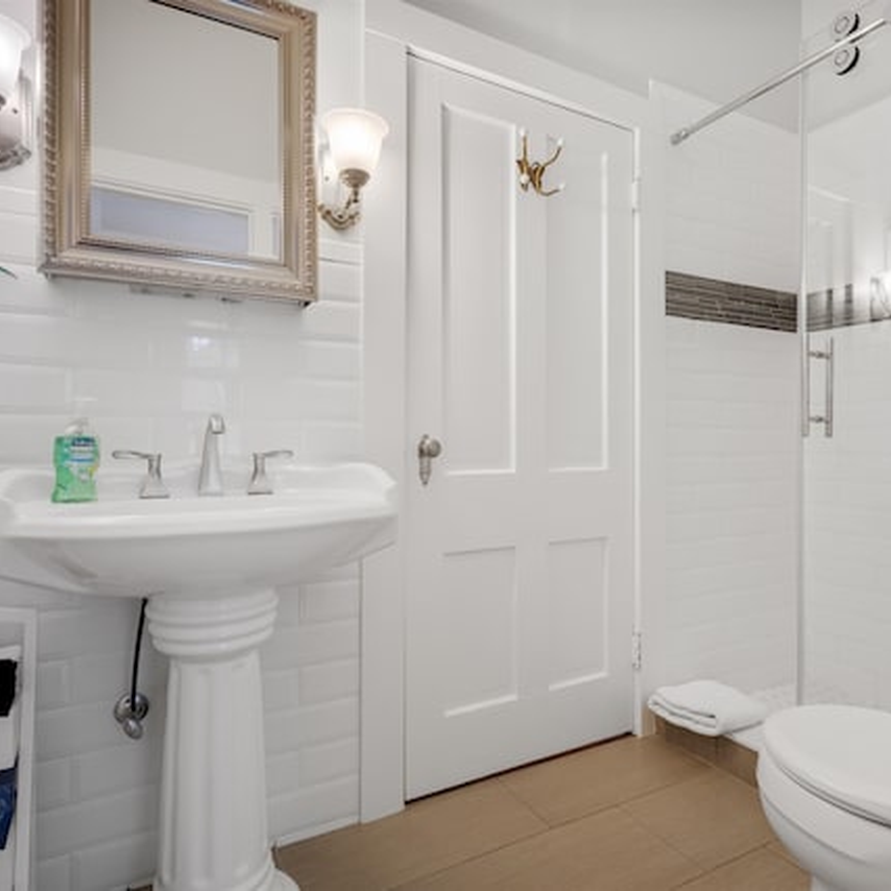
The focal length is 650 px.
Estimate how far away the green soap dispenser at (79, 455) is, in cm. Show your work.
Edge pixels: (76, 418), (75, 503)
True span ≈ 16.0 cm
Span in pixels = √((76 − 75)² + (503 − 418)²) = 85 px
Depth = focal length × true span / span in pixels = 650 × 16.0 / 85 = 122.4 cm
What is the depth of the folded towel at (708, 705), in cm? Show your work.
Edge pixels: (654, 690), (759, 725)
True span ≈ 34.0 cm
Span in pixels = √((759 − 654)² + (725 − 690)²) = 111 px
Depth = focal length × true span / span in pixels = 650 × 34.0 / 111 = 199.1 cm
